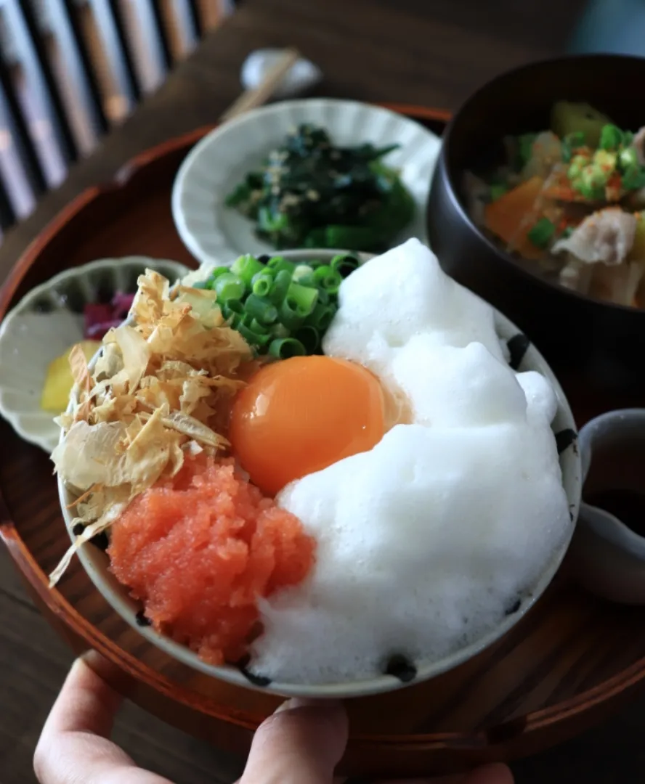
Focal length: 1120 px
What's the end-to-end length of the bonito flake at (146, 401)? Tell me briefly.
Measured along its longest side, the bonito flake at (146, 401) is about 9.4 cm.
How far into the scene is the sliced carrot at (516, 216), counting from the camera? Tell me briefly.
Along the camera's viewing axis, the sliced carrot at (516, 216) is 41.1 cm out.
what length is the small side plate at (269, 134)
Tell me briefly.
The estimate for the length of the small side plate at (269, 134) is 11.3 cm.
Width across the bonito flake at (146, 401), please. Tell me briefly.
A grasp on the bonito flake at (146, 401) requires a jaw opening of about 5.1 cm.
Before I pick it up, is the chopstick at (263, 86) wider than 2 cm? (yes/no)
no
The green vegetable side dish at (324, 195): how long? Tell me briefly.
The length of the green vegetable side dish at (324, 195) is about 7.3 cm.
